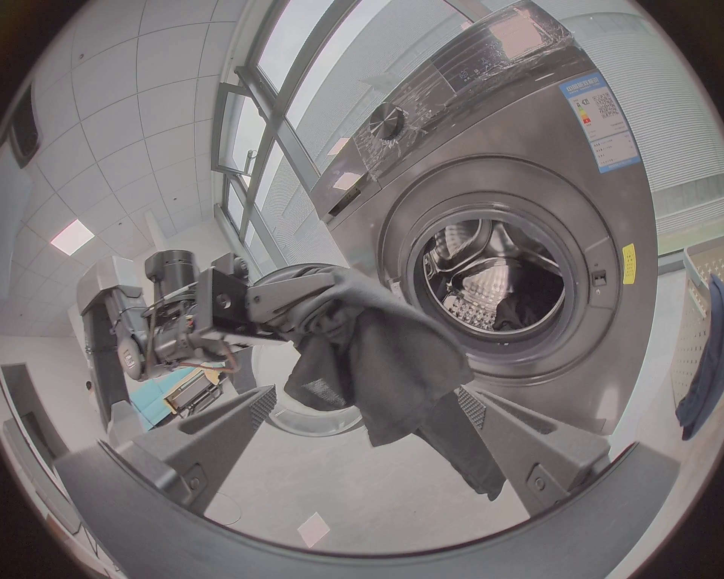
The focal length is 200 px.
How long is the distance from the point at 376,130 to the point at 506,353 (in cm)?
47.4

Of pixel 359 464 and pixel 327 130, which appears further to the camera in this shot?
pixel 327 130

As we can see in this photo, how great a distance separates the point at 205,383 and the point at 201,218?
3130 millimetres

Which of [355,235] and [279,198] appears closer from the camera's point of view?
[355,235]

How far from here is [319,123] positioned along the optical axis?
114.4cm

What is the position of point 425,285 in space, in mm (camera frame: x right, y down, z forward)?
(147, -9, 451)

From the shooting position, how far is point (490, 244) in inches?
19.52

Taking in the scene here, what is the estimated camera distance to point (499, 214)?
225 millimetres

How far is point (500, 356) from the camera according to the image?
0.341m

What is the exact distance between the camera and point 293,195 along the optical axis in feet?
5.637

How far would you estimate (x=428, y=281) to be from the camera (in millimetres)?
472

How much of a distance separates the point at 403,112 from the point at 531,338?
461 mm

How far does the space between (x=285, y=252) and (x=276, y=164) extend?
116.5 centimetres

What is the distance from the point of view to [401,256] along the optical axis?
39.4 centimetres

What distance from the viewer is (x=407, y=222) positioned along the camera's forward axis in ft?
1.120

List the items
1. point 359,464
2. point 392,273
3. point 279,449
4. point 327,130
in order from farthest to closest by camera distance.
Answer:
point 327,130, point 279,449, point 359,464, point 392,273

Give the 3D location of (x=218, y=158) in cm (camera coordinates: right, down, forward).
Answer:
(-192.9, -175.6, 193.5)

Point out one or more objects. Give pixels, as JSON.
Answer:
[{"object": "dark grey garment", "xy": [376, 355]}]
